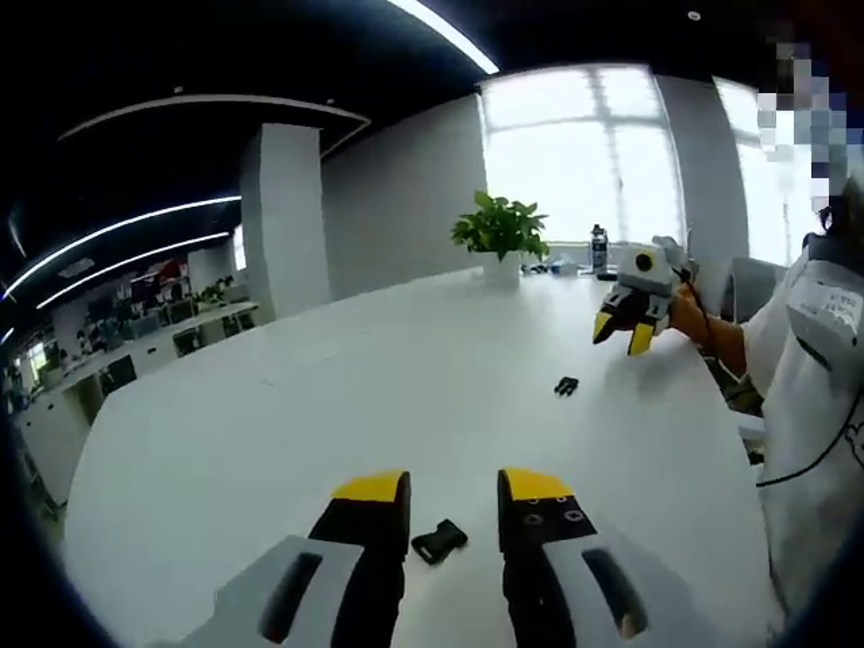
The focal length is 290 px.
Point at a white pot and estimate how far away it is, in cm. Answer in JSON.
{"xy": [500, 273], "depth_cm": 103.4}
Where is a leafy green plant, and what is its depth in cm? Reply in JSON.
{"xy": [505, 226], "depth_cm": 98.1}
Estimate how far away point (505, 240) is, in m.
0.985
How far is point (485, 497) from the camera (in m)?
0.174
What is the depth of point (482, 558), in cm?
12.8
